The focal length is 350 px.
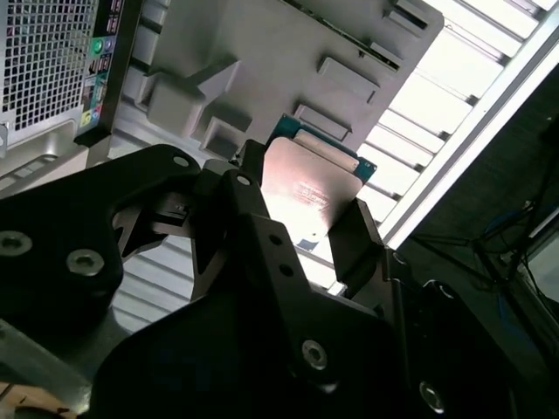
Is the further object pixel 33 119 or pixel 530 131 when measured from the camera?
pixel 530 131

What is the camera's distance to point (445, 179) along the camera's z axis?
0.364 meters

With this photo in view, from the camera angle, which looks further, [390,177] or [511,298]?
[511,298]

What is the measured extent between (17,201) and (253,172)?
0.071m

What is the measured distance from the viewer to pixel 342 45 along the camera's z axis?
0.306 metres

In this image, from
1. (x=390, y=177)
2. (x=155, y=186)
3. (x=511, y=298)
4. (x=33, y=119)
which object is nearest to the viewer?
(x=155, y=186)

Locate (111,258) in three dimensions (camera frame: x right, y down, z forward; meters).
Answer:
(-0.032, 0.010, 0.067)

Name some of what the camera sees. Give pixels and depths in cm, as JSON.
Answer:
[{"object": "grey parts tray", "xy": [262, 51], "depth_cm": 31.5}, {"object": "cpu", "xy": [315, 174], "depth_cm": 14.2}]

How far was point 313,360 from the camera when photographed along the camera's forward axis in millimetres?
61

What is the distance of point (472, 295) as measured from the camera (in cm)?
148.0

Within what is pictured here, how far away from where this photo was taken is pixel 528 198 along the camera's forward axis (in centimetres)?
122.8

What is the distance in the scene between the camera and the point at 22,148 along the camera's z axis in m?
0.258

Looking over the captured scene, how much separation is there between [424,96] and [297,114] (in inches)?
4.76

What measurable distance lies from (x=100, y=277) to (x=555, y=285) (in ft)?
5.337

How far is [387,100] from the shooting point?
12.79 inches

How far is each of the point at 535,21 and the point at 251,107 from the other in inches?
9.98

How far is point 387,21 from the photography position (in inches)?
11.50

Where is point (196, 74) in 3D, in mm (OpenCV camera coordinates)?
(-56, -91, 237)
